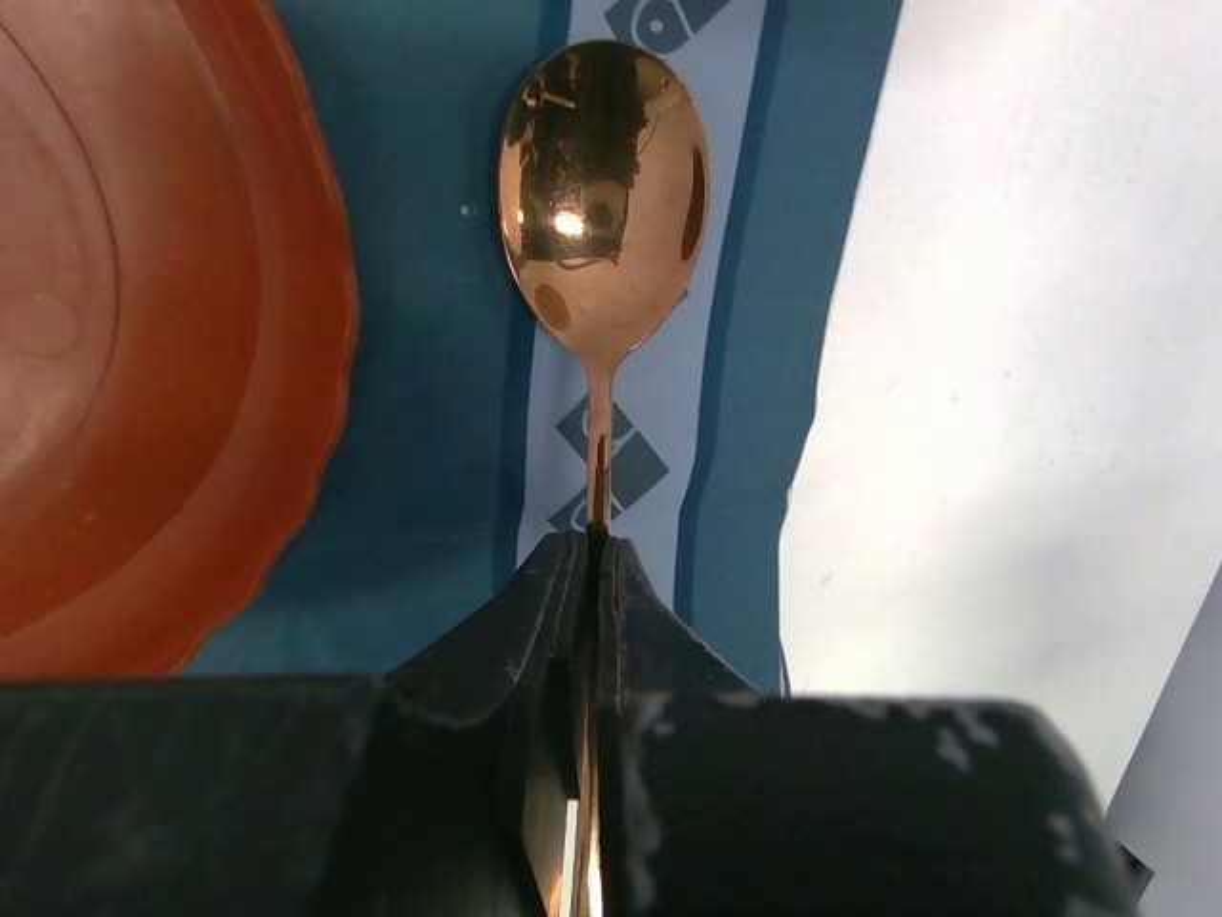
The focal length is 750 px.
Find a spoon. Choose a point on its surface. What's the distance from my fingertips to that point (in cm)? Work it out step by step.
Where the fingertips would meet: at (596, 547), depth ≈ 15.0 cm
Spoon: at (604, 151), depth ≈ 13.7 cm
Ahead = object depth − fingertip depth = 13.7 − 15.0 = -1.3 cm
Right of the fingertips ≈ 0.2 cm
Down from the fingertips ≈ -7.4 cm
Distance = √(ahead² + right² + down²) = √((-1.3)² + 0.2² + (-7.4)²) = 7.5 cm
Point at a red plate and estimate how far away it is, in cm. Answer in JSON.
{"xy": [180, 281], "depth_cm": 12.1}
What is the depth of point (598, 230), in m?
0.140
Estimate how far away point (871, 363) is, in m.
0.214
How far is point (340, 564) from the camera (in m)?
0.156
